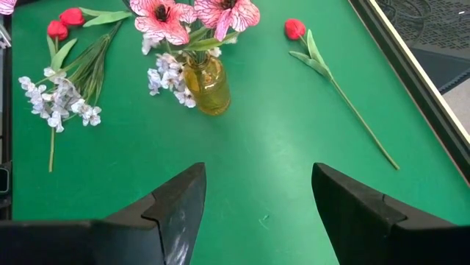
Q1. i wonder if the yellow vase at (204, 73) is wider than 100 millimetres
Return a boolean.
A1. False

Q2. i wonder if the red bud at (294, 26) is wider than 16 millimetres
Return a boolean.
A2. True

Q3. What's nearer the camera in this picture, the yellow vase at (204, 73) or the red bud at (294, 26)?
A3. The yellow vase.

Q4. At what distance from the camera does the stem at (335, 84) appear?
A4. 42.9 centimetres.

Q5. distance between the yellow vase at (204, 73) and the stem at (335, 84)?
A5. 24.1 centimetres.

